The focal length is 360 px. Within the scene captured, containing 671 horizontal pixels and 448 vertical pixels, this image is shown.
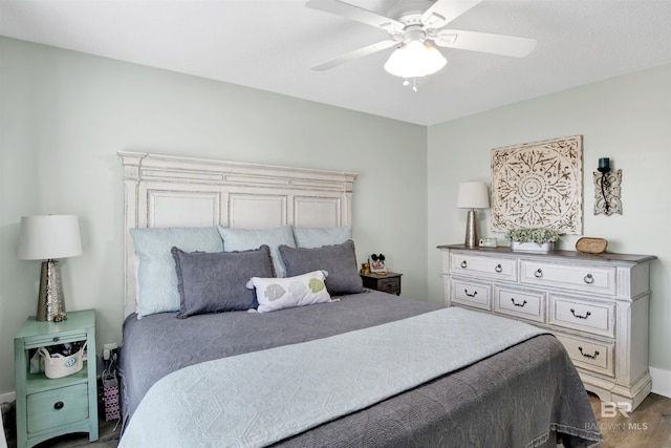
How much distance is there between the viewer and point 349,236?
3.25 meters

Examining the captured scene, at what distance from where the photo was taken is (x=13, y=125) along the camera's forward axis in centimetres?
224

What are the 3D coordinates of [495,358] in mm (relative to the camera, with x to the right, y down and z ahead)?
(688, 577, 1532)

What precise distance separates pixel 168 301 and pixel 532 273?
280 cm

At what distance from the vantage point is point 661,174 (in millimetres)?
2676

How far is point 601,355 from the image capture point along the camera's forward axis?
2602mm

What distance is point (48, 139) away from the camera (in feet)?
7.65

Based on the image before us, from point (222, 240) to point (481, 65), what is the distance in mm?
2338

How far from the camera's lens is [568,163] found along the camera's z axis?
315cm

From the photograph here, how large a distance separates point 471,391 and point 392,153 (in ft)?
10.3

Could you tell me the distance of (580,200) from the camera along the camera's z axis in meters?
3.08

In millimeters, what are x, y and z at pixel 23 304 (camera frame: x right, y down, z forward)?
(-1974, 511, 2254)

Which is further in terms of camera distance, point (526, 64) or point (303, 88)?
point (303, 88)

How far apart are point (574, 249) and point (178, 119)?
139 inches

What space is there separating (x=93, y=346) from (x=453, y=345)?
201 centimetres

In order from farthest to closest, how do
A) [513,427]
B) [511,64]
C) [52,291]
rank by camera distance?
[511,64] → [52,291] → [513,427]

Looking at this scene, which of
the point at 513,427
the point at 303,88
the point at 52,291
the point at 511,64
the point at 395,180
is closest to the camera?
the point at 513,427

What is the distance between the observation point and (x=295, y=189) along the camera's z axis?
334 cm

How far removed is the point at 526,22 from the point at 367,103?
168 cm

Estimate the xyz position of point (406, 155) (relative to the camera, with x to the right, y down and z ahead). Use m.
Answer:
(0.84, -0.81, 4.24)

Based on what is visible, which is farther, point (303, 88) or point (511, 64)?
point (303, 88)

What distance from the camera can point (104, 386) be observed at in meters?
2.28
